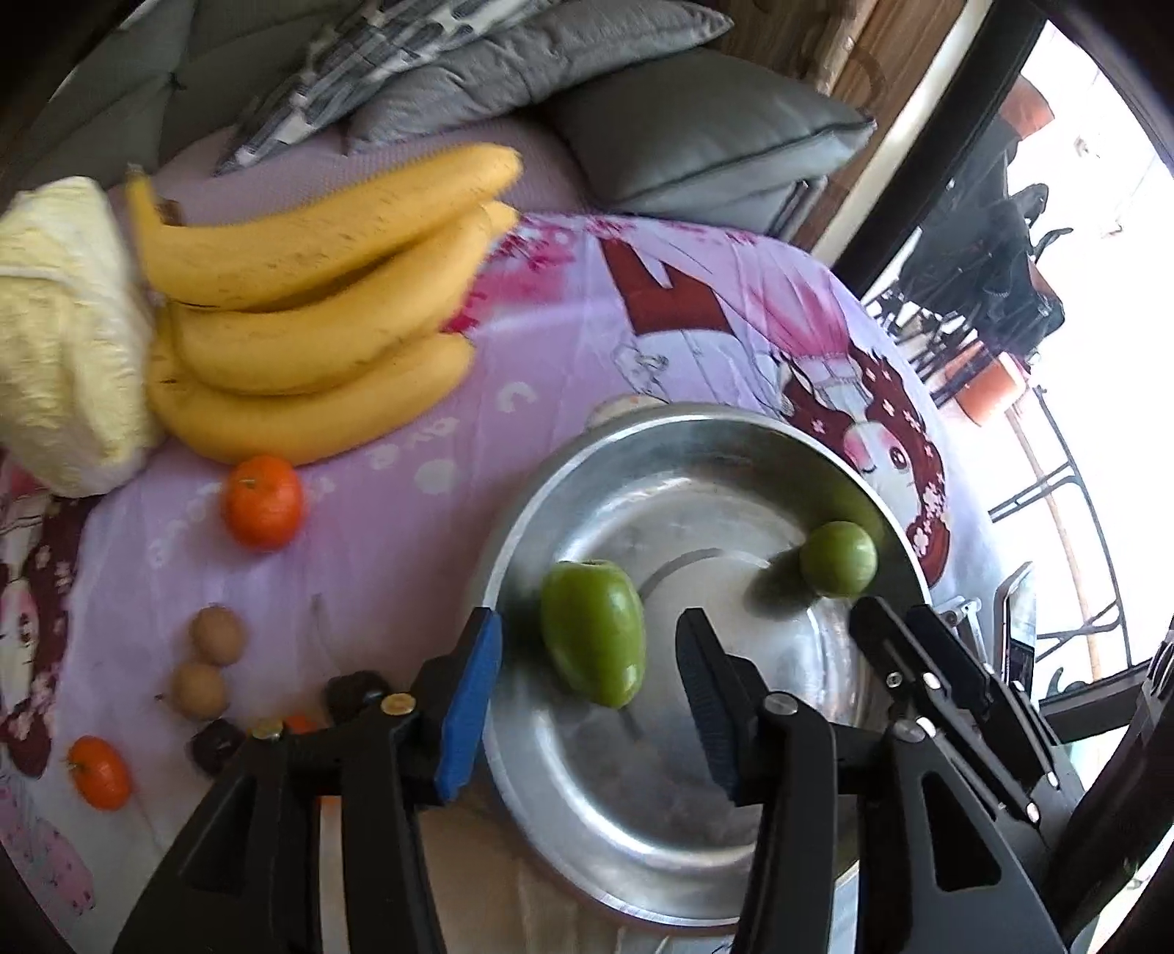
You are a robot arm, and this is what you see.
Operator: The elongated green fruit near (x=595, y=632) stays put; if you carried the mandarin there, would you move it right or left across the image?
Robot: Right.
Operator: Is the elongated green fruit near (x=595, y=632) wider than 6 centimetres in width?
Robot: No.
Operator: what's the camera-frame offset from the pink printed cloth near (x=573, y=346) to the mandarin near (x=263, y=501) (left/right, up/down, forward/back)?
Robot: 12.0 centimetres to the left, 9.0 centimetres down and 10.2 centimetres back.
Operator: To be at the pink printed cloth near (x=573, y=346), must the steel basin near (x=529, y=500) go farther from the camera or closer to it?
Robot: Farther.
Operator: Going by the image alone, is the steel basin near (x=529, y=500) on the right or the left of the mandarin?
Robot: Right.
